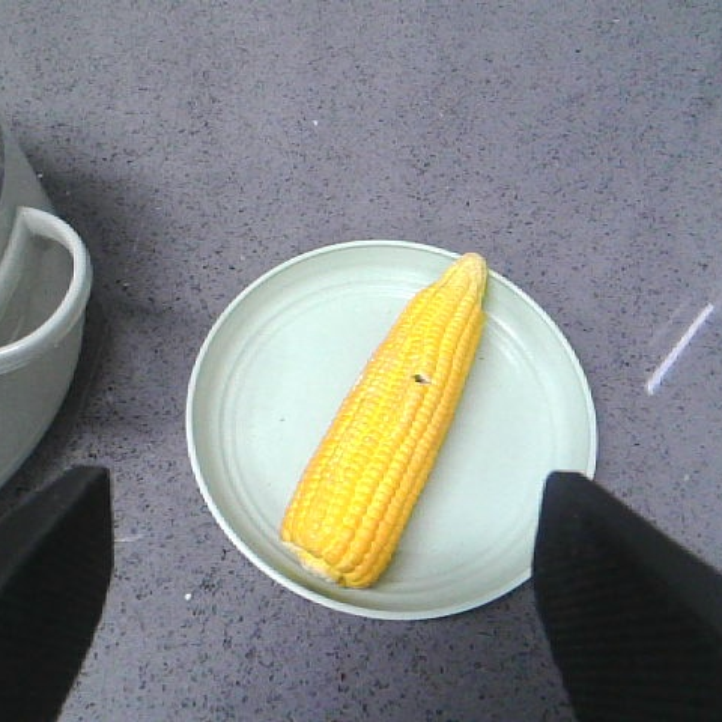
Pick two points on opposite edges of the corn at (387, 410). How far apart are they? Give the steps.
Real span ≈ 4.7 cm
Edge pixels: (350, 393), (444, 436)
Span in the image = √((444 − 350)² + (436 − 393)²) = 103 px
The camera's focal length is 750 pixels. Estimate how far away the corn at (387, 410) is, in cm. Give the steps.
Distance from the camera = focal length × real span / span in the image = 750 × 4.7 / 103 = 34.2 cm
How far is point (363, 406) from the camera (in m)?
0.334
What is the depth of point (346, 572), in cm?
30.8
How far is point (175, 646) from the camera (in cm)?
32.8
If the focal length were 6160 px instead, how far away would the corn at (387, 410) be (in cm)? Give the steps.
Distance from the camera = focal length × real span / span in the image = 6160 × 4.7 / 103 = 281.1 cm
